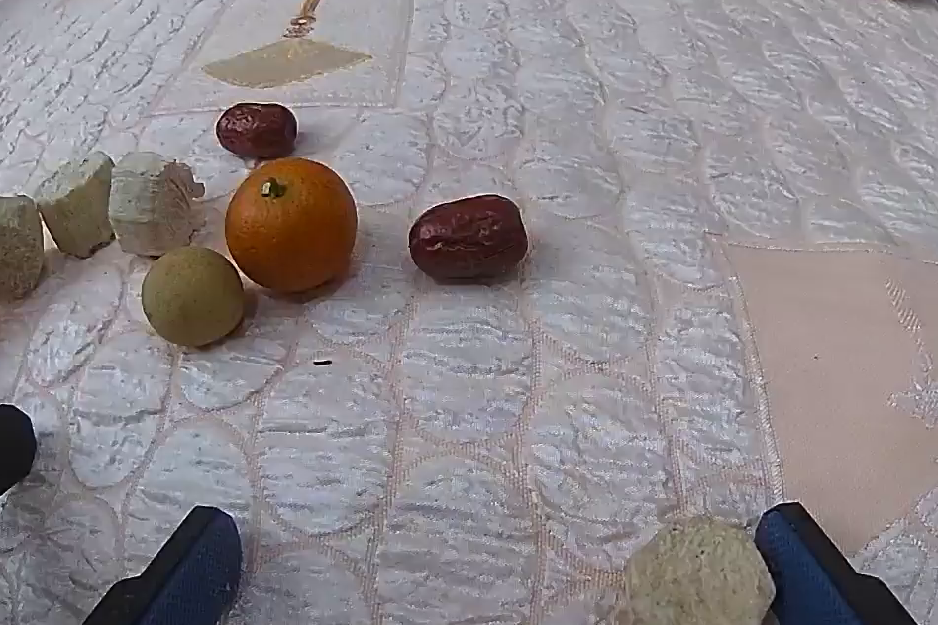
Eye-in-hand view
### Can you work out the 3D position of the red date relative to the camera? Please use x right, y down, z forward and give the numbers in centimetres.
(-0.4, -2.4, 14.0)

